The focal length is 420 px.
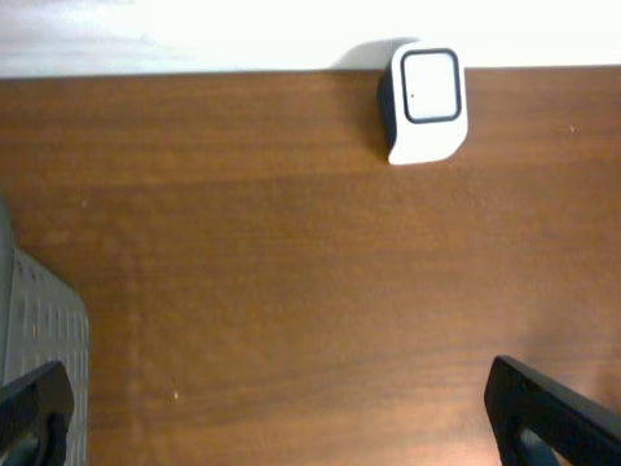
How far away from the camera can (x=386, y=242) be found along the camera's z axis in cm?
52.9

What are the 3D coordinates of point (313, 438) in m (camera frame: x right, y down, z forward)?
(0.003, 0.223, 0.456)

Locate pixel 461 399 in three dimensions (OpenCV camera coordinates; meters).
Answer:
(0.173, 0.192, 0.494)

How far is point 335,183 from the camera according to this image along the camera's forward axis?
0.538 meters

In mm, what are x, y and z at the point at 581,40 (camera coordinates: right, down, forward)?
(368, -262, 593)

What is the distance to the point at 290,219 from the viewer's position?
1.691ft

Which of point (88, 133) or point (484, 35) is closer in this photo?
point (88, 133)

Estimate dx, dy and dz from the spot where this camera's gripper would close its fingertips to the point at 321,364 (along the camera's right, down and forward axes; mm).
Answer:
(19, 115, 383)

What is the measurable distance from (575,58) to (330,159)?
0.402 meters

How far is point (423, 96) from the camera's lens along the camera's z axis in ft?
1.652

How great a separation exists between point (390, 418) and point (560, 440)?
43.8 centimetres

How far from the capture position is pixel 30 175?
475 millimetres

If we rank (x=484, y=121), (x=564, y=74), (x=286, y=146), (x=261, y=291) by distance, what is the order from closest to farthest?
1. (x=261, y=291)
2. (x=286, y=146)
3. (x=484, y=121)
4. (x=564, y=74)

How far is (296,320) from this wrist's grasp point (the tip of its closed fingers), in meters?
0.396

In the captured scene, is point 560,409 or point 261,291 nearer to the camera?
point 560,409

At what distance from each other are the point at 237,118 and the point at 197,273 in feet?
0.678

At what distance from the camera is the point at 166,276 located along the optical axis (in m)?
0.473

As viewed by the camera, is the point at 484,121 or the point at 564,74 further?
the point at 564,74

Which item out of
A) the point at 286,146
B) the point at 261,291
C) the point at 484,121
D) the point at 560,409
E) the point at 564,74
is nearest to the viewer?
the point at 560,409

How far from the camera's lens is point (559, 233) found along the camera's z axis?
0.574 meters

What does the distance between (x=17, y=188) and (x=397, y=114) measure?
0.456m

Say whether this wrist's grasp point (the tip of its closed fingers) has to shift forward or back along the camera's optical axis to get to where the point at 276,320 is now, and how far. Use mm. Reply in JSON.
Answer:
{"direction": "forward", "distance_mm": 387}

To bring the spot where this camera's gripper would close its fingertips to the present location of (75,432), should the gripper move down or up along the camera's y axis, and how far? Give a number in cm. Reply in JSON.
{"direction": "down", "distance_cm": 15.4}

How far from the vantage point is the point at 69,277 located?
0.454 meters

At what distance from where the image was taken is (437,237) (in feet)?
1.779

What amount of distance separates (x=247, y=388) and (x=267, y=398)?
2.3 centimetres

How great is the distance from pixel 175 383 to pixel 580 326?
19.48 inches
